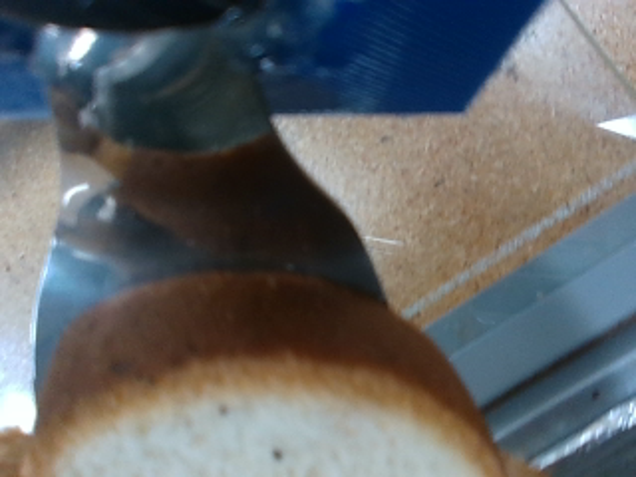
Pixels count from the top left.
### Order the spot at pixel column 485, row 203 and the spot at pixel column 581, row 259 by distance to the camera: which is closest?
spot at pixel column 581, row 259

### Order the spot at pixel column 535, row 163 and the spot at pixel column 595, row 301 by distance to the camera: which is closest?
spot at pixel column 595, row 301

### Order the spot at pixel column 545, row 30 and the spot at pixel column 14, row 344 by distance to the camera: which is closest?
spot at pixel column 545, row 30

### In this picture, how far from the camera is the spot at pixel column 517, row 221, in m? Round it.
0.21

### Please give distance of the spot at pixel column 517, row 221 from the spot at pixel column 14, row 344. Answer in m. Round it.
0.20

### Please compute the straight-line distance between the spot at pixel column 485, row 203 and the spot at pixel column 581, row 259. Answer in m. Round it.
0.07

